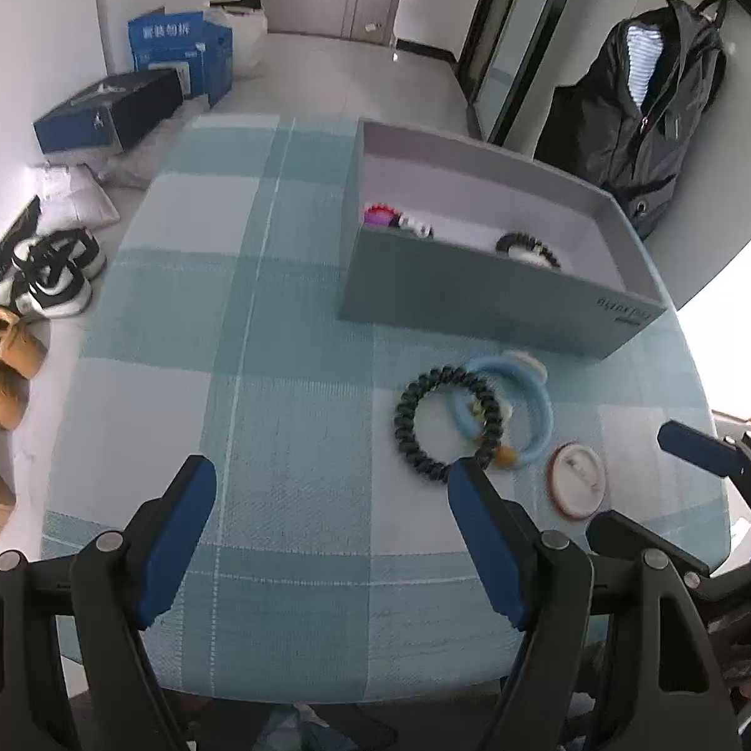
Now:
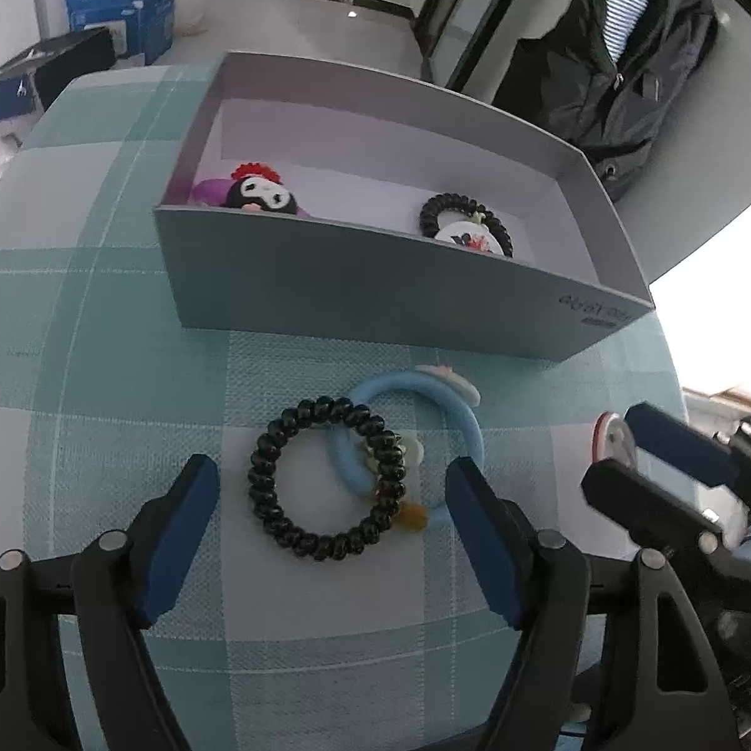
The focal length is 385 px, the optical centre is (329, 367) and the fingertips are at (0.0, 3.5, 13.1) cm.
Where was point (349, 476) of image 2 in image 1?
[464, 424]
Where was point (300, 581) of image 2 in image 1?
[431, 501]
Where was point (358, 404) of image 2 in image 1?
[469, 372]
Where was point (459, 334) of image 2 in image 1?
[529, 332]
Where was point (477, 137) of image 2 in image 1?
[534, 189]
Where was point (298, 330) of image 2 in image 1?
[422, 323]
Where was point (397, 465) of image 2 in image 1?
[498, 413]
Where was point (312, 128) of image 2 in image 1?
[419, 181]
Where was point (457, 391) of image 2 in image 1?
[532, 370]
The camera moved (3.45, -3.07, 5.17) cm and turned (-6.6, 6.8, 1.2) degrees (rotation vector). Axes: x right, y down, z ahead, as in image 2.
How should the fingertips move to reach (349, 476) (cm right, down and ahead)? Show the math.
Match in image 1: (464, 424)
Lens distortion: small
With the camera's turn undone = (464, 424) rotated by (6.6, -6.8, -1.2) degrees = (414, 376)
Parallax in y = 376 - 476 = -100 px
Pixels from centre = 376 - 367 = 9 px
Depth = (focal length * move down - pixels from centre * move ahead) / parallax = (385 * (-3.07) - 9 * 5.17) / (-100) = (-1181.95 - 46.53) / (-100) = -1228.48 / (-100) = 12.3 cm
Right of the camera = (x - centre x) * depth / focal length = (349 - 329) * 12.3 / 385 = 0.6 cm
Down from the camera = (y - centre y) * depth / focal length = (476 - 367) * 12.3 / 385 = 3.5 cm
Offset = (right, down, depth) - fingertips = (0.6, 3.5, 12.3) - (0.0, 3.5, 13.1) = (0.6, 0.0, -0.8) cm
Between the fingers? yes
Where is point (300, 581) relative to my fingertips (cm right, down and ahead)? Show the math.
Match in image 1: (431, 501)
Lens distortion: too large to triangulate
Estimated depth: about 11.2 cm
Right of the camera: about -1.0 cm
Down from the camera: about 7.0 cm
Offset = (right, down, depth) - fingertips = (-1.0, 7.0, 11.2) - (0.0, 3.5, 13.1) = (-1.0, 3.5, -1.9) cm
Between the fingers? no
